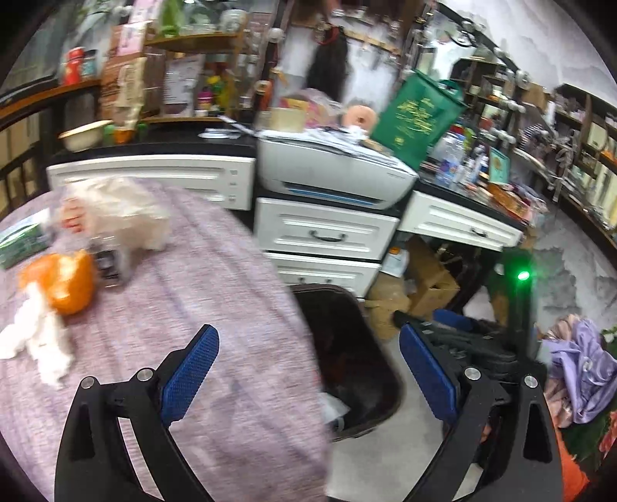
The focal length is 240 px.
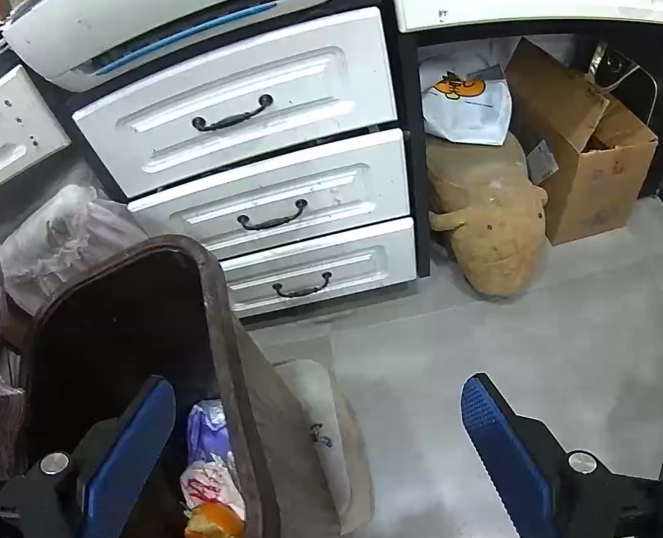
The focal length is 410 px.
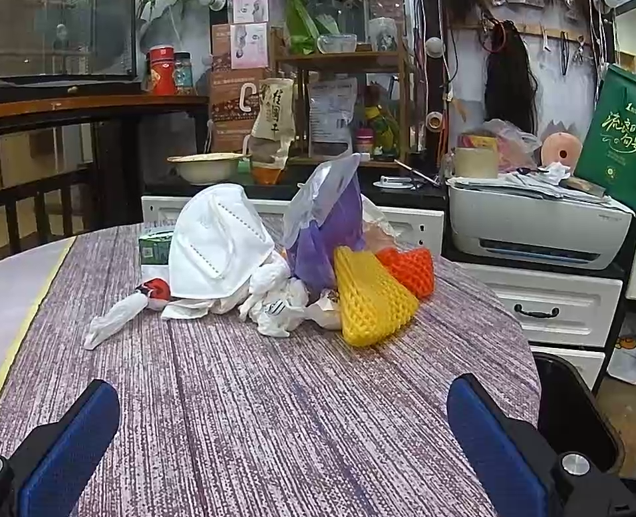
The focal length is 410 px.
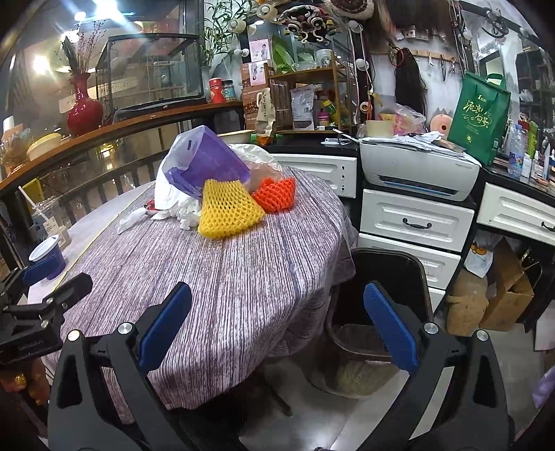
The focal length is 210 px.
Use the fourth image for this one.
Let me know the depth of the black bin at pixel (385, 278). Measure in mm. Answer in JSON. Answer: {"estimate_mm": 510}
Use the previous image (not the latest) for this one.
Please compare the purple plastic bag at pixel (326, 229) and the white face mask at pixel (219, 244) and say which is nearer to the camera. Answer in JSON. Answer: {"estimate": "purple plastic bag"}
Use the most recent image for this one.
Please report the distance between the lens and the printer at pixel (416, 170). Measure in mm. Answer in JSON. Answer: {"estimate_mm": 535}
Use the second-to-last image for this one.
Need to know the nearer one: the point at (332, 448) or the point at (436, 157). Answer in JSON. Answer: {"estimate": "point at (332, 448)"}
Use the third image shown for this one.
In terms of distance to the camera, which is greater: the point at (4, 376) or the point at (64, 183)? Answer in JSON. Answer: {"estimate": "point at (64, 183)"}
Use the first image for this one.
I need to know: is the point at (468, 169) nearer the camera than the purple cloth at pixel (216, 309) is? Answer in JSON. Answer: {"estimate": false}
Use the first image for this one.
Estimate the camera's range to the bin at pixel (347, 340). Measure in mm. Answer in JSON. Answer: {"estimate_mm": 502}
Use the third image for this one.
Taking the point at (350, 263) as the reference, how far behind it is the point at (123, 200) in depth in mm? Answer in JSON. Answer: {"estimate_mm": 1115}
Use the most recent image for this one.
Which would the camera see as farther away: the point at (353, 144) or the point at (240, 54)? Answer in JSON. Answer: {"estimate": "point at (240, 54)"}
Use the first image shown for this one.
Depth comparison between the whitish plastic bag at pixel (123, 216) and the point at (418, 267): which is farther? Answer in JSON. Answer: {"estimate": "point at (418, 267)"}
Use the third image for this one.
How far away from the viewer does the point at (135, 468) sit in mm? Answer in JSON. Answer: {"estimate_mm": 203}
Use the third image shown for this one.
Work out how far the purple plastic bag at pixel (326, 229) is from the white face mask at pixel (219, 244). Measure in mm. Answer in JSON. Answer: {"estimate_mm": 116}
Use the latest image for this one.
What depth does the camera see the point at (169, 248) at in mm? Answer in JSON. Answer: {"estimate_mm": 293}
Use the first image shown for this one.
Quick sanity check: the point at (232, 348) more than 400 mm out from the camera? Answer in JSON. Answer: {"estimate": false}
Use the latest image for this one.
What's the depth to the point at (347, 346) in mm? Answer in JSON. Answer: {"estimate_mm": 287}
